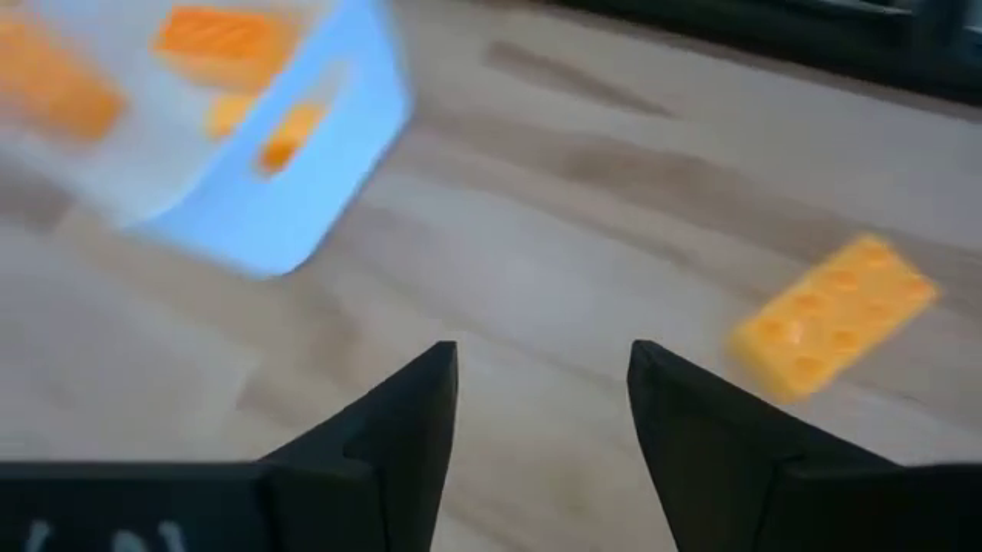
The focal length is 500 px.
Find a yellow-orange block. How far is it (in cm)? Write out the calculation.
Location: (56, 89)
Edge pixels: (22, 114), (72, 52)
Span in pixels = √((72 - 22)² + (114 - 52)²) = 80 px
Real span ≈ 4.0 cm
Depth = focal length · real span / span in pixels = 500 · 4.0 / 80 = 25.0 cm
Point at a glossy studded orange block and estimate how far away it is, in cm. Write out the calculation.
Location: (864, 292)
Edge pixels: (757, 374), (904, 261)
Span in pixels = √((904 - 757)² + (374 - 261)²) = 185 px
Real span ≈ 6.6 cm
Depth = focal length · real span / span in pixels = 500 · 6.6 / 185 = 17.8 cm
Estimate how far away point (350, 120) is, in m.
0.207
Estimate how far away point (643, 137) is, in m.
0.230
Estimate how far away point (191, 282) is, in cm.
24.0
